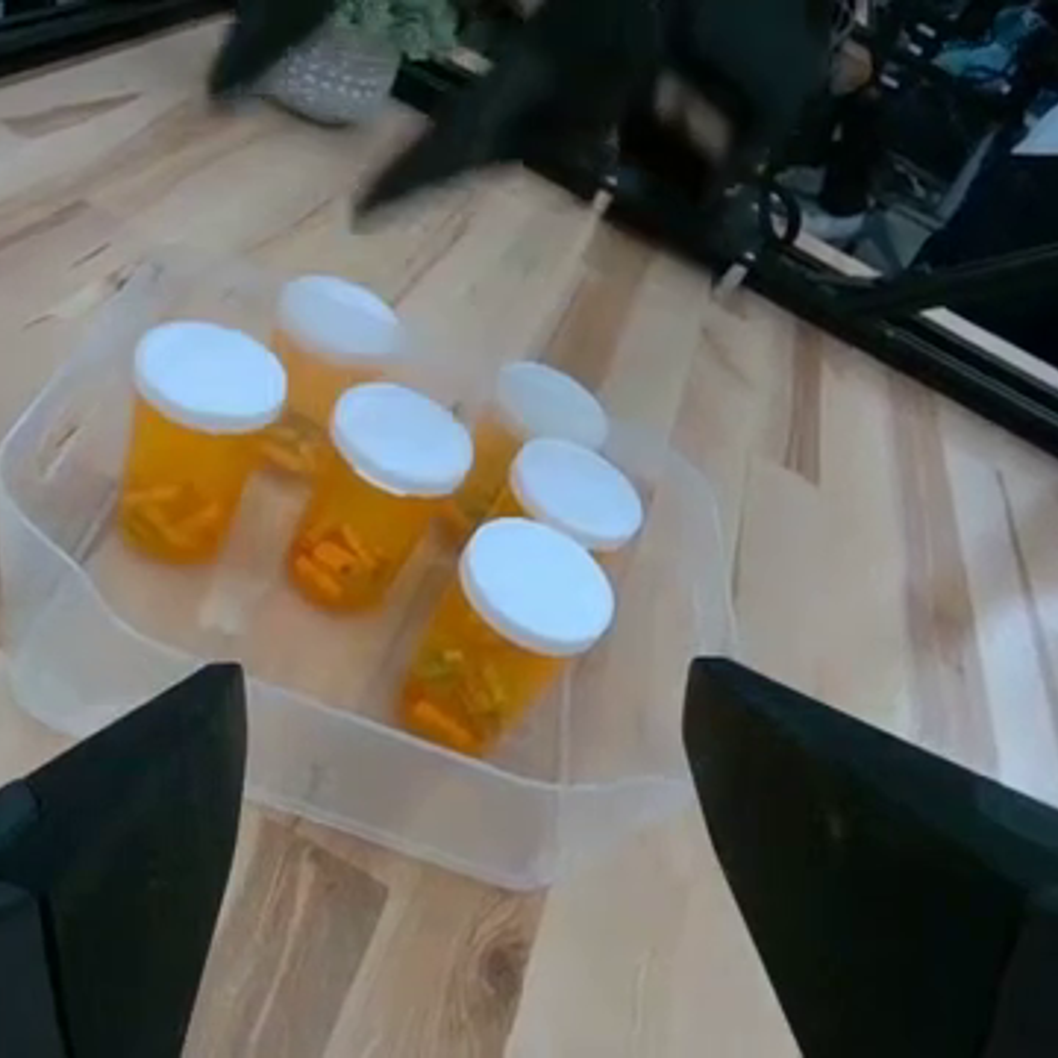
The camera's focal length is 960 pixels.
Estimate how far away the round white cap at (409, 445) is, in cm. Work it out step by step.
Physical span ~ 4.3 cm
Opposite edges: (337, 409), (465, 473)
Span in pixels = sqrt((465 - 337)**2 + (473 - 409)**2) = 143 px
Distance from the camera = focal length * physical span / span in pixels = 960 * 4.3 / 143 = 28.9 cm
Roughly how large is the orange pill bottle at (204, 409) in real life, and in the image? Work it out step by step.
Physical span ~ 7.6 cm
Opposite edges: (189, 561), (214, 324)
Span in pixels = sqrt((214 - 189)**2 + (561 - 324)**2) = 238 px
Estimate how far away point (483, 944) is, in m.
0.26
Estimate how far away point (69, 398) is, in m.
0.35
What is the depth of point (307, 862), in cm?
25.7
